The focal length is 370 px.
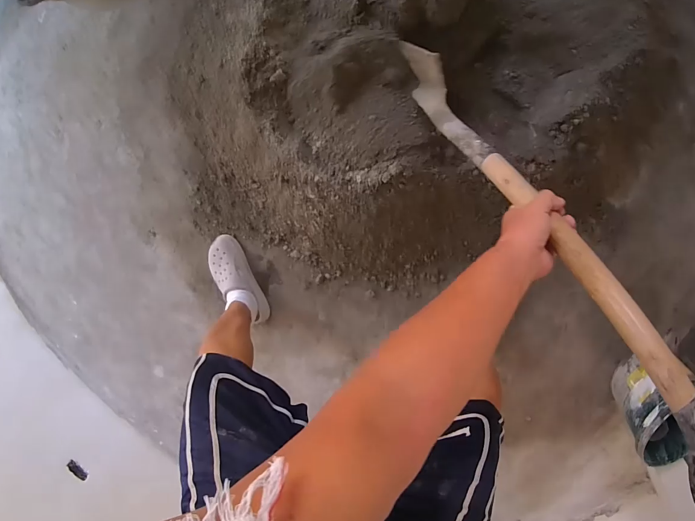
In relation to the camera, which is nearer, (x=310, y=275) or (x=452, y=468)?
(x=452, y=468)

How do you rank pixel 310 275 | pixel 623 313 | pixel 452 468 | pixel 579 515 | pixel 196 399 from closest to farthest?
pixel 623 313, pixel 452 468, pixel 196 399, pixel 310 275, pixel 579 515

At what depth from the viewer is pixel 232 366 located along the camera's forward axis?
64.9cm

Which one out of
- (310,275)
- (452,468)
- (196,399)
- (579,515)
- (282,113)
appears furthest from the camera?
(579,515)

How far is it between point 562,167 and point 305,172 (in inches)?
21.25

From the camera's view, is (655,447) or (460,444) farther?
(655,447)

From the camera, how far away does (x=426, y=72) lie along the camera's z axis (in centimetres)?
59.4

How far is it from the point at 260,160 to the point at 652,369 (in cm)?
81.2

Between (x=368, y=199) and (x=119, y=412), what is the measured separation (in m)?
1.601

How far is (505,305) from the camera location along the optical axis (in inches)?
13.01

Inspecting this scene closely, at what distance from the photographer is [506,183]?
44.3 cm

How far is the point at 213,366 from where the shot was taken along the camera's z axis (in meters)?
0.619

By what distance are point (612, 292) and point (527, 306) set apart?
63.8 cm

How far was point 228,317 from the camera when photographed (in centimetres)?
85.3

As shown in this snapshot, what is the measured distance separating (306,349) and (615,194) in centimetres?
98.8

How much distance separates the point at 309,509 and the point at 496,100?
0.824 m

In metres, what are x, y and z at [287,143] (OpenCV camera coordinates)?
(-0.130, -0.248, 0.753)

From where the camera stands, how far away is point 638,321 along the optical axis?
0.292 metres

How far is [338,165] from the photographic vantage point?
2.406 ft

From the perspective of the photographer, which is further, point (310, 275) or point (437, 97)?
point (310, 275)

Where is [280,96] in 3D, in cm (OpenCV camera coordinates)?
(-15.2, -35.5, 74.3)

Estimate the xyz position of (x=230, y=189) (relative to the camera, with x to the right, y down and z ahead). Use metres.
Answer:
(-0.307, -0.188, 0.927)

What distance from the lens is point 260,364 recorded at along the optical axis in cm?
115.3
